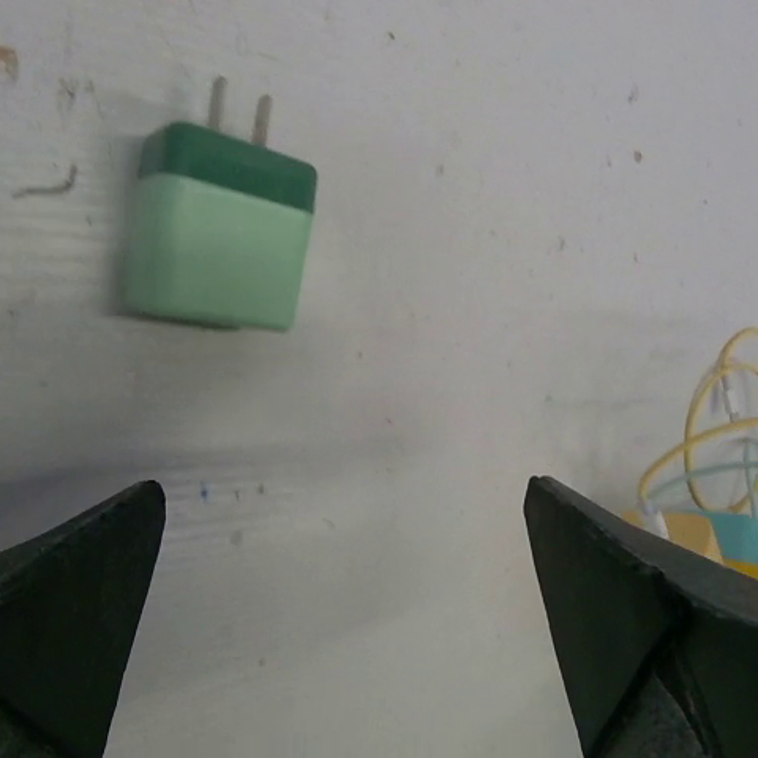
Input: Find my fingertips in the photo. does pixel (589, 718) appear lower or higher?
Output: lower
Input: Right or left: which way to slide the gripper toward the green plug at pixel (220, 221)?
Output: left
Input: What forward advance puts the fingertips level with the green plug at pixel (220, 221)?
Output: 46 mm
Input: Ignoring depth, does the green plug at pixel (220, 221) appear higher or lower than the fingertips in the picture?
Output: higher
